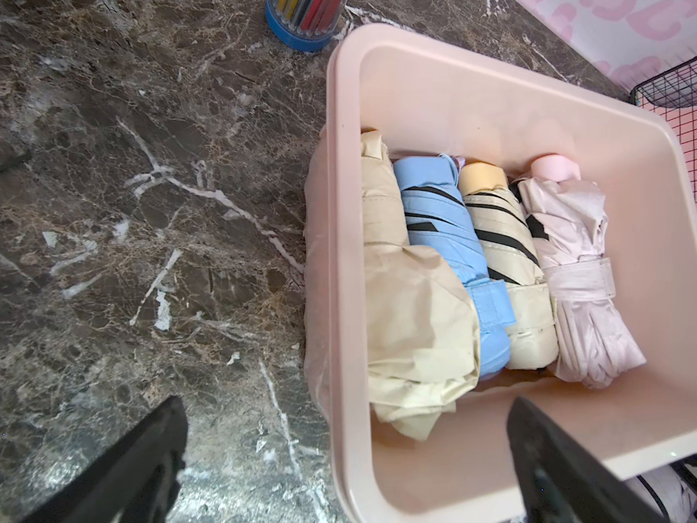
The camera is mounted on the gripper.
how much to move the arm left or right and up or down so it lines up with the storage box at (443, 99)
Report lengths in m. Positive means right and down.
Answer: (0.062, -0.061)
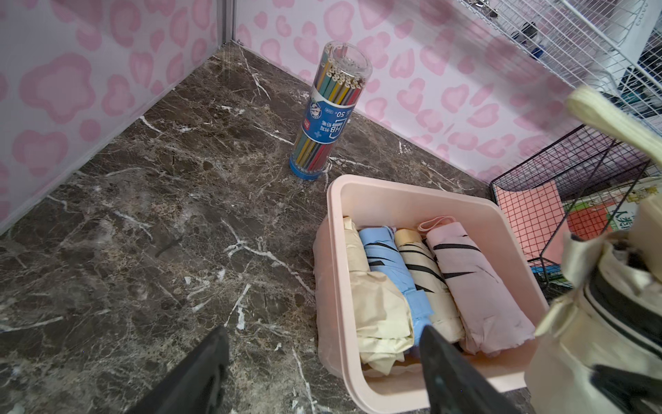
how much to move the arm left or right and up or down so it lines up with the pencil tub at (345, 68)
Report lengths in m. Count right and down as positive.
Answer: (0.027, -0.101)
